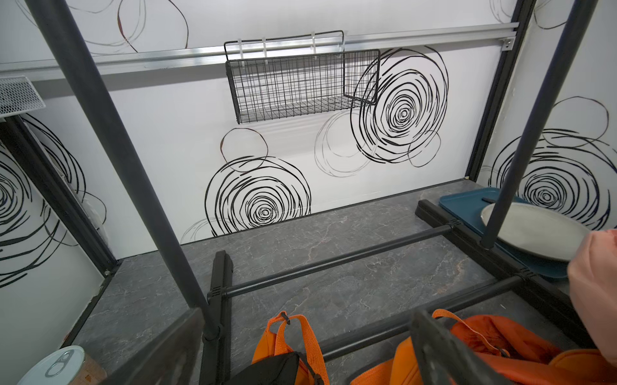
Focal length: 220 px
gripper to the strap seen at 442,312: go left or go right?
It's right for the strap seen at 442,312.

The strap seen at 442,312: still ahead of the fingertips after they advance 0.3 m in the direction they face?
No.

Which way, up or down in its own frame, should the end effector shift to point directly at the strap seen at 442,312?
You'd move down.

